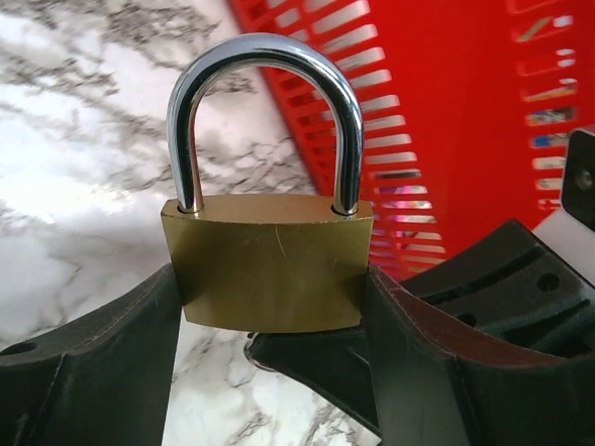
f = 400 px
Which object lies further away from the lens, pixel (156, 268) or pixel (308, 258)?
Pixel (156, 268)
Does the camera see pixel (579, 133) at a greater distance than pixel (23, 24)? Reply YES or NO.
NO
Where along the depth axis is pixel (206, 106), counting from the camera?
28.2 cm
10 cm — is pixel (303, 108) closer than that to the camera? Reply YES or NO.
NO
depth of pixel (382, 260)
39.0 cm
